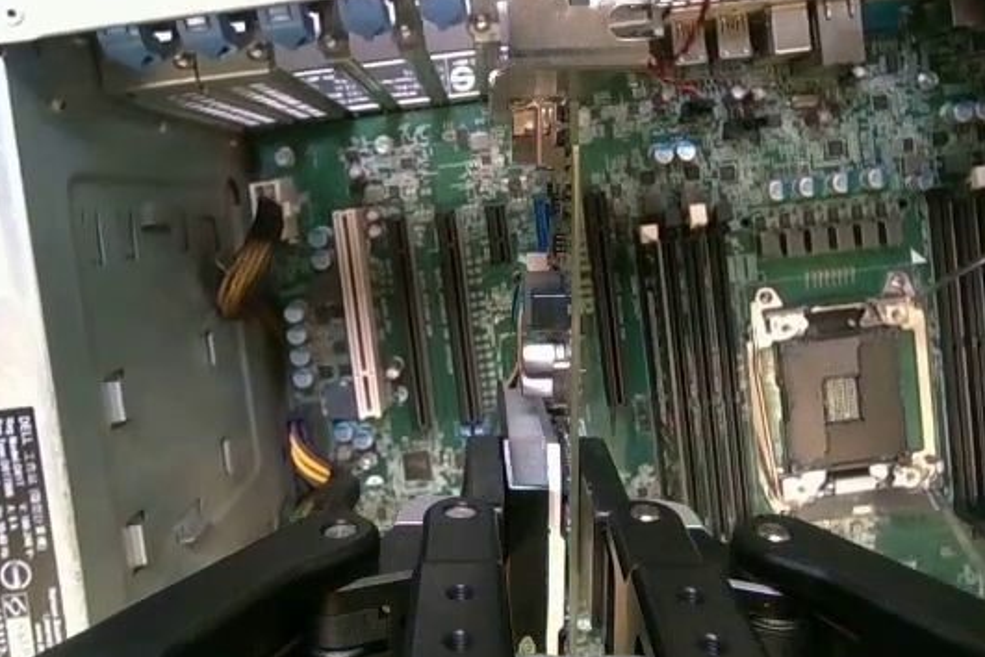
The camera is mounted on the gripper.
[INFO] the CPU socket seen at <846, 405> est. width (inches): 3
